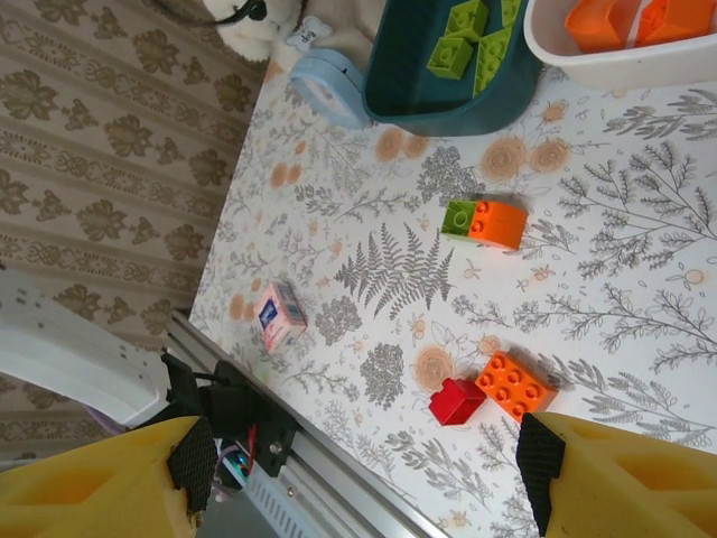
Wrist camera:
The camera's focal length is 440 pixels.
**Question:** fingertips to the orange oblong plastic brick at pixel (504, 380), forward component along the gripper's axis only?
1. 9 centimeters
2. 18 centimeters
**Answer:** 2

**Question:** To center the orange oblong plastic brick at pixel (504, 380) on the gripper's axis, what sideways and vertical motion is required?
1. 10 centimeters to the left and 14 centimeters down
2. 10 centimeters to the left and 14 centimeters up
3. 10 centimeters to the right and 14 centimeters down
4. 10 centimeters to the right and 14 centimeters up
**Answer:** 3

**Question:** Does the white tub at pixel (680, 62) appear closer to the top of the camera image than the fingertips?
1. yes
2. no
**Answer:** 1

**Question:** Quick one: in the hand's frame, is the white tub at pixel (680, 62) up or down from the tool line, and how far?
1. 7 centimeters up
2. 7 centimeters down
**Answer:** 1

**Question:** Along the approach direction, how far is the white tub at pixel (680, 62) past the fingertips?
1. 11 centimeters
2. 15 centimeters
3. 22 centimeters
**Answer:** 3

